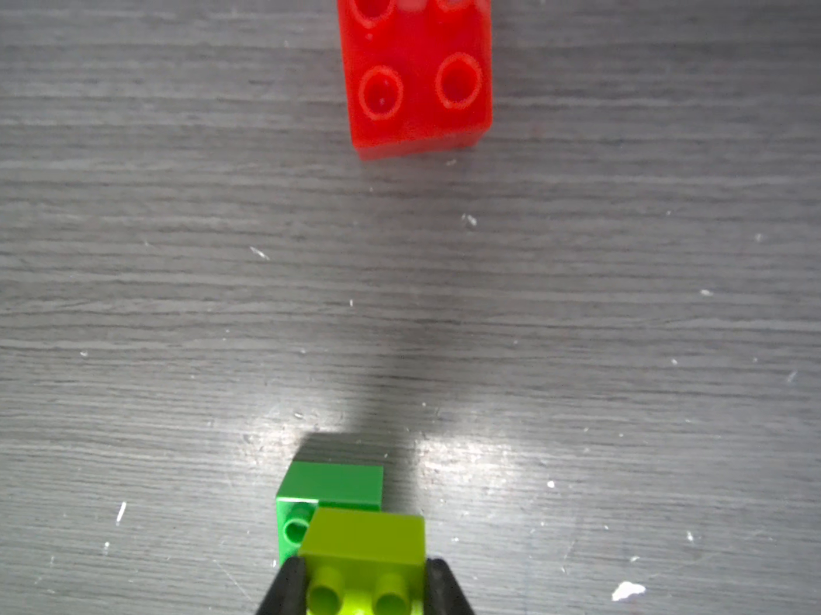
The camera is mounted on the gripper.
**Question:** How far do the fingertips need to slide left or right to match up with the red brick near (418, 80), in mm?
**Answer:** 8 mm right.

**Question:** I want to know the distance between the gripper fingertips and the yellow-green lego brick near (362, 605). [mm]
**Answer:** 7 mm.

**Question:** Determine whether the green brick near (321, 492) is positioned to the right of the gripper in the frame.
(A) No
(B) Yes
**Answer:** A

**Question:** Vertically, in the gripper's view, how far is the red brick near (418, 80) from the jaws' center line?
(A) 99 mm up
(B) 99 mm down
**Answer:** A

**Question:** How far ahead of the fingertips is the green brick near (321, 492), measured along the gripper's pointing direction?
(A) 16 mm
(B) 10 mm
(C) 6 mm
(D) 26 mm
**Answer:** D

